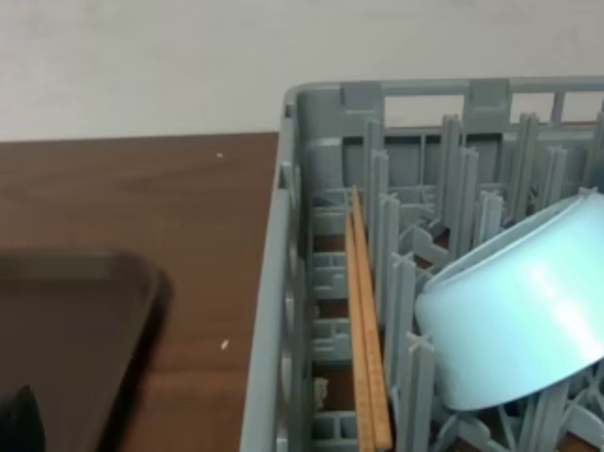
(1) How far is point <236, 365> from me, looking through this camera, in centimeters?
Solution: Close to 34.6 centimeters.
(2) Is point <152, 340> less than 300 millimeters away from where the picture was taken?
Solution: No
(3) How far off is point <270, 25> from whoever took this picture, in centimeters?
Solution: Somewhere near 56.6 centimeters.
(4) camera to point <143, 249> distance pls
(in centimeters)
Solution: It's roughly 45.1 centimeters from the lens.
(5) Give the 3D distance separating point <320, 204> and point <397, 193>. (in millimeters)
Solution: Looks like 61 millimeters.
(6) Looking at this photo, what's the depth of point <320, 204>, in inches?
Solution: About 18.1 inches from the camera.
